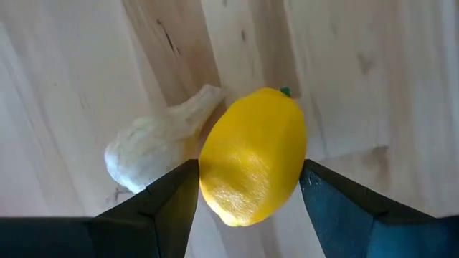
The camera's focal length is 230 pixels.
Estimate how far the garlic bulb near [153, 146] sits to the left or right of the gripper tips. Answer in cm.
4.6 to the left
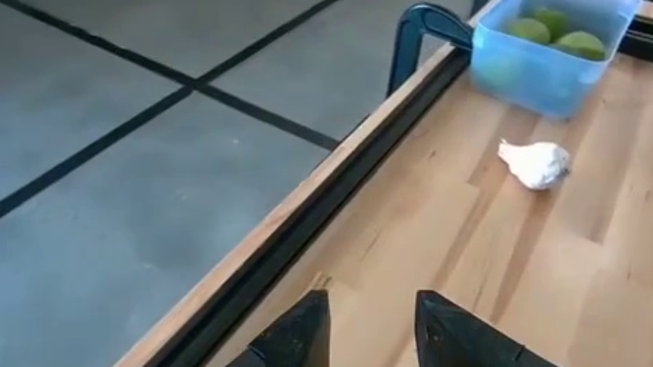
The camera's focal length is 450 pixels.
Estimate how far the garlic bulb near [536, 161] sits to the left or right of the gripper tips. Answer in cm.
15.1 to the right
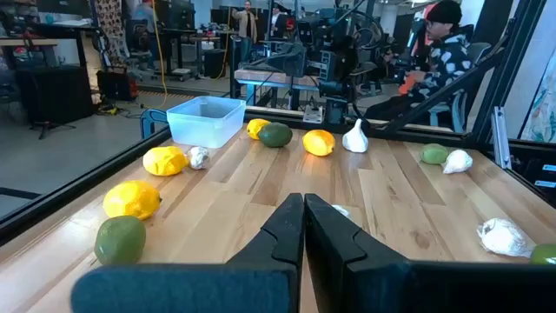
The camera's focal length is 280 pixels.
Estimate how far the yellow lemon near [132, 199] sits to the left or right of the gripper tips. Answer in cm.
18.7 to the left
